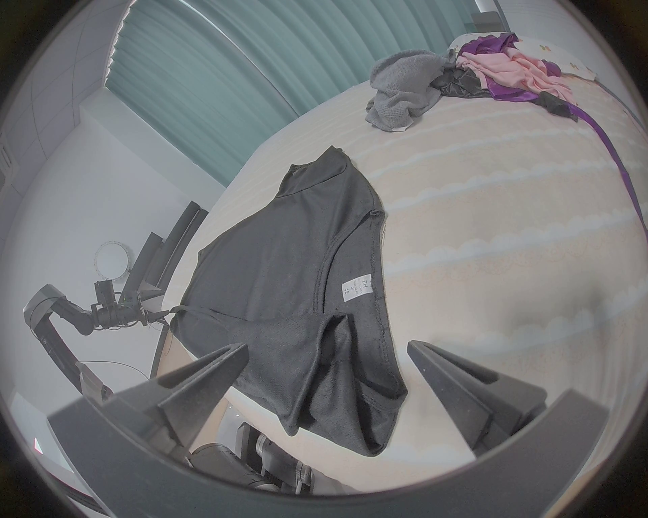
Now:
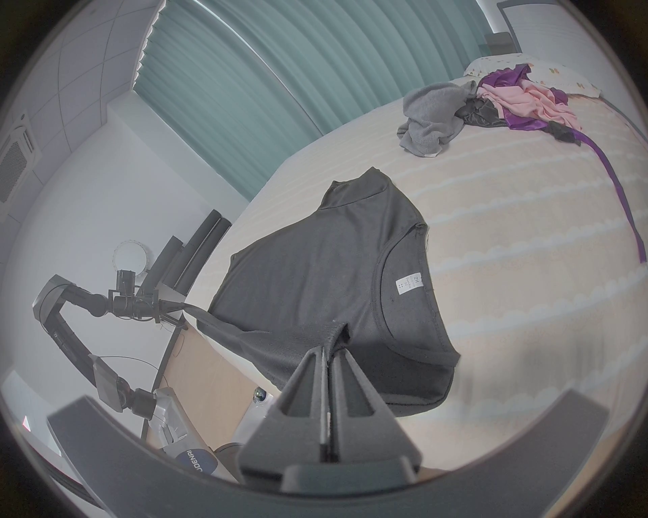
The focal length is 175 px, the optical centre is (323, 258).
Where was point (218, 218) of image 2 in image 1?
[196, 210]
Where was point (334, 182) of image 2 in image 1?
[293, 166]
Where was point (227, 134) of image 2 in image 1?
[201, 122]
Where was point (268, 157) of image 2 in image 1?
[244, 143]
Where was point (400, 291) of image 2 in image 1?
[345, 298]
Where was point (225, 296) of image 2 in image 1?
[191, 296]
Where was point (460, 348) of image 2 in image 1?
[410, 380]
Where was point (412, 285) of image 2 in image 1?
[360, 291]
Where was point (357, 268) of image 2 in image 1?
[303, 267]
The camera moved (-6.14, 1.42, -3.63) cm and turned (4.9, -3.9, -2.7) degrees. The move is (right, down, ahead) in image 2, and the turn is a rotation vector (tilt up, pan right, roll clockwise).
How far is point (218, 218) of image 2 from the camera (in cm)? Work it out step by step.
In image 1: (196, 210)
Lens distortion: too large to triangulate
Depth by eye ≈ 225.4 cm
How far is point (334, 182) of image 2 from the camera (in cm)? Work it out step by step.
In image 1: (293, 166)
Lens distortion: too large to triangulate
Depth by eye ≈ 41.5 cm
